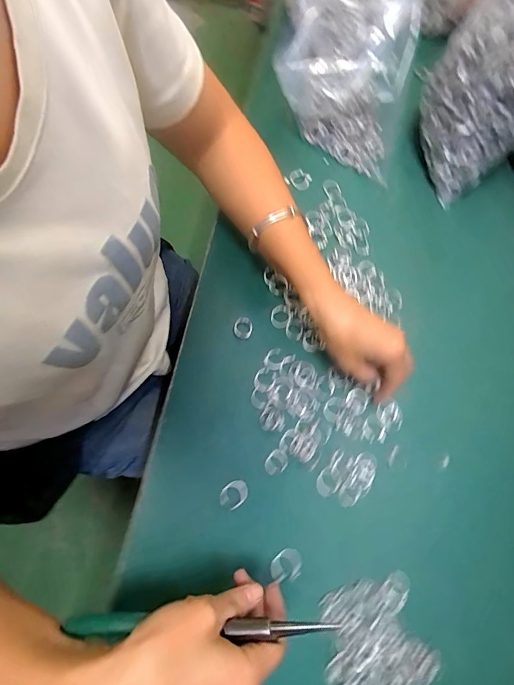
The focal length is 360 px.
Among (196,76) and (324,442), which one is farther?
(324,442)

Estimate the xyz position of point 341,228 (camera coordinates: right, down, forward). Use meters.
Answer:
(0.109, -0.145, 0.468)

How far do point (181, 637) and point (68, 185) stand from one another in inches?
10.32

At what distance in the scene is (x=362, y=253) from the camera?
1.519ft

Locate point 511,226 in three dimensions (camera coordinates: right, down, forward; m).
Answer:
(0.374, -0.170, 0.537)

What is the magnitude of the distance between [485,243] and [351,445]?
372 mm

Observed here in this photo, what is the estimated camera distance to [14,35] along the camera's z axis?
0.167 metres

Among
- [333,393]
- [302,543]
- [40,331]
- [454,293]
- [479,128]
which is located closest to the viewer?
[40,331]

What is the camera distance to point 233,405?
378 mm

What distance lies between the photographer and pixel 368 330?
13.14 inches

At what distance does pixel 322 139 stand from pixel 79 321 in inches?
16.99

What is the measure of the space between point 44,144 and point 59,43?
0.050 metres

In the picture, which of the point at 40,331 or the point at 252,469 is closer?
the point at 40,331

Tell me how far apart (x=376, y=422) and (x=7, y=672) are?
34.5cm

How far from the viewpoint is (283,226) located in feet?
1.162

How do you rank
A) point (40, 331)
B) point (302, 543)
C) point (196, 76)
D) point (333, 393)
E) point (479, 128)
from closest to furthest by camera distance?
1. point (40, 331)
2. point (196, 76)
3. point (302, 543)
4. point (333, 393)
5. point (479, 128)

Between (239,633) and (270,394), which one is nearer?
(239,633)

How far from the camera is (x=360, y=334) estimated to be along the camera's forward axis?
1.084ft

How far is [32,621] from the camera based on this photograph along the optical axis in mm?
229

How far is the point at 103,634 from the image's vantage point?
0.736 ft

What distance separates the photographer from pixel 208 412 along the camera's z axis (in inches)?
14.66

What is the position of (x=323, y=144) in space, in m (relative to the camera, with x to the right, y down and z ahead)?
(0.091, -0.271, 0.502)

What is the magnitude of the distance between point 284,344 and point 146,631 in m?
0.273
